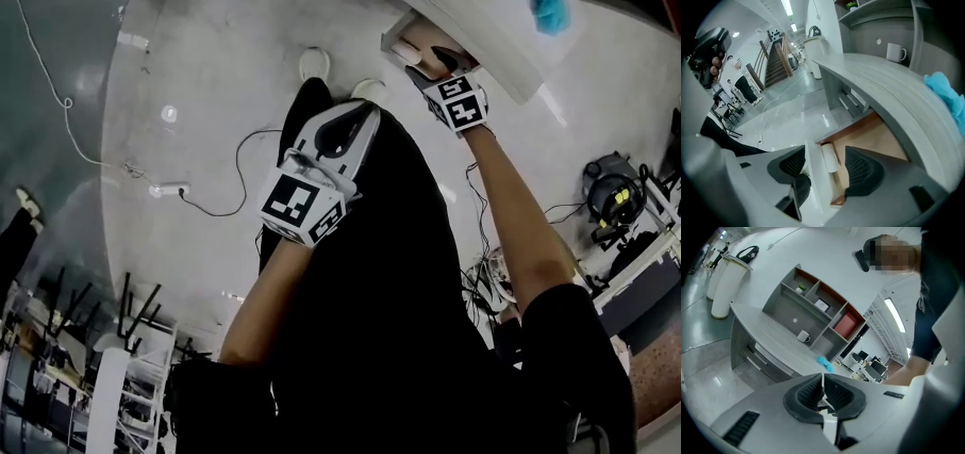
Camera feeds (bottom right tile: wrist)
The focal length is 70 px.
In the actual world, the grey desk near [765, 331] is how far from the white mug near [803, 336]? 31.9 cm.
Measure the straight-line distance from the crumpled blue cloth near [826, 364] to the spot at [818, 351]. 24.4 cm.
what depth is the white mug near [803, 336] at 60.8 cm.
The grey desk near [765, 331] or the crumpled blue cloth near [826, 364]: which one is nearer the camera? The grey desk.
Which is closer to the camera if you compare the spot at [818, 351] and the spot at [878, 297]? The spot at [818, 351].
